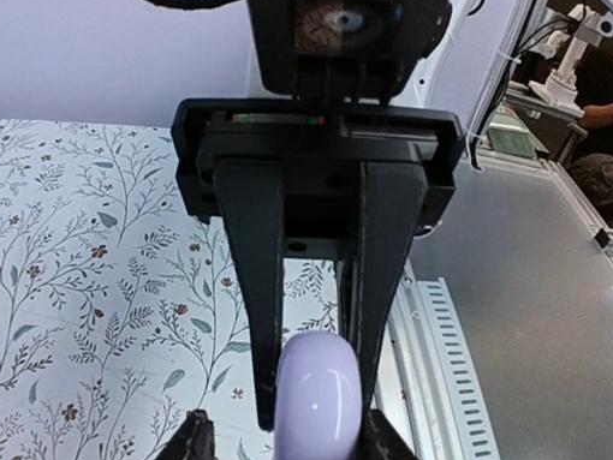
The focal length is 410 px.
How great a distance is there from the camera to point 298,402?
88 millimetres

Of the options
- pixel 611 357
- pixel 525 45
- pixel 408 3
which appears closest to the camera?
pixel 408 3

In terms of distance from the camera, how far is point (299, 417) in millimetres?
85

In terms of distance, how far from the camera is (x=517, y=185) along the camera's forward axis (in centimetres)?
67.8

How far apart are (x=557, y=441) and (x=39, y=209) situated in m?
0.630

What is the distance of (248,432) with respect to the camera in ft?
0.979

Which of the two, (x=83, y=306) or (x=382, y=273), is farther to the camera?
(x=83, y=306)

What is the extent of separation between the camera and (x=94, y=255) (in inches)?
15.37

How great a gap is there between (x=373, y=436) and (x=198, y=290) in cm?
33.3

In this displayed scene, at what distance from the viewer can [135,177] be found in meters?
0.493

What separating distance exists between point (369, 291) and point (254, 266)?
0.033 m

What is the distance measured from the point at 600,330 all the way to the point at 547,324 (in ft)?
0.338

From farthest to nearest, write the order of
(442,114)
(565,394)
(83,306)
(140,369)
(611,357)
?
(611,357) → (565,394) → (83,306) → (140,369) → (442,114)

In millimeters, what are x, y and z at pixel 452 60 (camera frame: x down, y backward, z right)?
(-275, -606, 242)

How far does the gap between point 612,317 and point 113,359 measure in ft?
2.072

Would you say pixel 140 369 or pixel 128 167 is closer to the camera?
pixel 140 369

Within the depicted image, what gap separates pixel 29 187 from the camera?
0.437m

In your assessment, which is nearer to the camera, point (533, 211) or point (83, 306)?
point (83, 306)

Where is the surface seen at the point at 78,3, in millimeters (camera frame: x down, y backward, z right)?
(-340, -482, -338)

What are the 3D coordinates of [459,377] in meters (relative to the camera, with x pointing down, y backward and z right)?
(0.146, -0.371, 0.153)

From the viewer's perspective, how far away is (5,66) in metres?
0.525

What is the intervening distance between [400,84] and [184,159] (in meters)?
0.081

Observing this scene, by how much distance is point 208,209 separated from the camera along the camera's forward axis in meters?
0.157
